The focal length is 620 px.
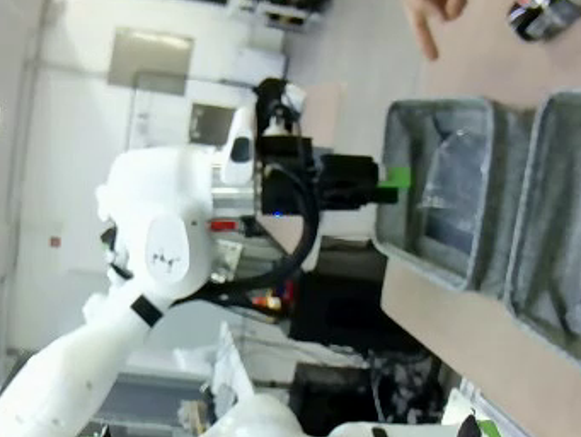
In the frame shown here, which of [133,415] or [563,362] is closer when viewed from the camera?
[563,362]

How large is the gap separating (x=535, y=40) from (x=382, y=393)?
2475mm

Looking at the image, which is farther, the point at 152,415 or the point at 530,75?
the point at 152,415

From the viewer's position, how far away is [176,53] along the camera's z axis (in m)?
5.60

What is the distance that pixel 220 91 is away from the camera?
5.75m

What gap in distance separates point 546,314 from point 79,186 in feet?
17.92

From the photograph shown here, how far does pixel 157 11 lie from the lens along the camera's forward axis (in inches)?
215.60

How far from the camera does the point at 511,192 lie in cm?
66.3

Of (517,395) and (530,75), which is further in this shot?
(530,75)

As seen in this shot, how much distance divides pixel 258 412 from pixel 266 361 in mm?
2325

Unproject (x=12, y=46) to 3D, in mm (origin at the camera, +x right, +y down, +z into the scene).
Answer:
(-2241, -1451, 4687)

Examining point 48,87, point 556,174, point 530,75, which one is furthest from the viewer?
point 48,87

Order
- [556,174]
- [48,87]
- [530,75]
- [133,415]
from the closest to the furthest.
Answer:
[556,174] < [530,75] < [133,415] < [48,87]

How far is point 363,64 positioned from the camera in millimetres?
3910

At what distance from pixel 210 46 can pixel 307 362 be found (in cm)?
354.1

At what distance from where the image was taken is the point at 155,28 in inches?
216.81

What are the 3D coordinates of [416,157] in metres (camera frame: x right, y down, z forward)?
(0.189, -0.092, 0.926)

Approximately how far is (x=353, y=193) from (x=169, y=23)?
5.28 metres

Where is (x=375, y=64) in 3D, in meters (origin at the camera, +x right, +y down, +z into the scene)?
(0.517, -0.927, 3.684)

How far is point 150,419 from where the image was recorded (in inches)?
192.97

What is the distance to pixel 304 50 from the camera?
548.2 centimetres

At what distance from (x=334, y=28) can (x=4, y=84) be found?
2650mm

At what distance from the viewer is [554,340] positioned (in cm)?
53.6
